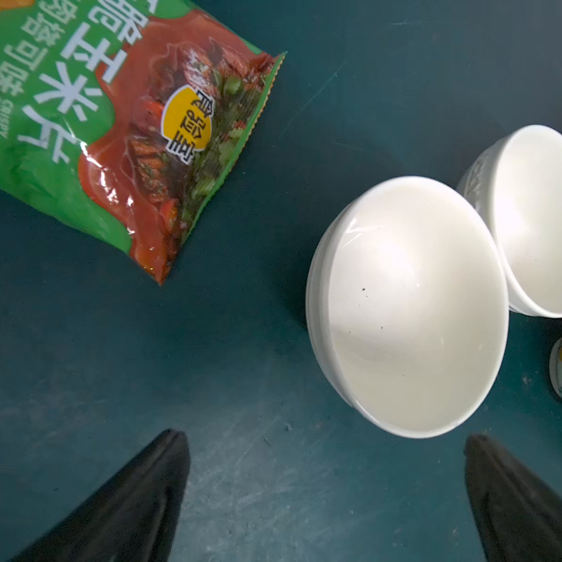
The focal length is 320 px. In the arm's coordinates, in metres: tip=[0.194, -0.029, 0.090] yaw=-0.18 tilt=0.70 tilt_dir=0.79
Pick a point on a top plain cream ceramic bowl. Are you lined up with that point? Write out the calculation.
Top plain cream ceramic bowl: at (408, 317)
Where the gripper would land if it went straight down: (261, 388)
Gap right in the image ≈ 0.090 m
Gap up in the image ≈ 0.035 m
Image right, in the arm's axes = (cos(yaw), sin(yaw)) = (cos(-0.18), sin(-0.18)) = (0.984, -0.179)
Image up, in the arm's axes = (-sin(yaw), cos(yaw)) = (0.179, 0.984)
Move = gap right * image right + gap up * image up = 0.090 * (0.984, -0.179) + 0.035 * (0.179, 0.984) = (0.095, 0.018) m
Target = tip + move = (0.194, -0.029) + (0.095, 0.018) = (0.289, -0.011) m
Distance to move = sqrt(0.095^2 + 0.018^2) = 0.097 m
Lined up (within 0.02 m)? 0.097 >= 0.02, so no
